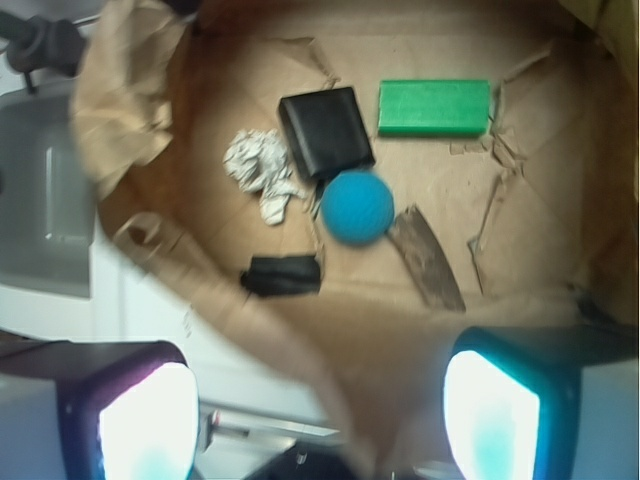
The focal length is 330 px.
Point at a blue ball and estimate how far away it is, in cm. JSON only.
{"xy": [356, 207], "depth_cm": 16.8}
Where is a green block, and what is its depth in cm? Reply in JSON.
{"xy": [416, 107], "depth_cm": 17.9}
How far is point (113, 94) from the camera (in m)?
0.13
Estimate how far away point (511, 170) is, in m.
0.18
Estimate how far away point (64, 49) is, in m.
0.27
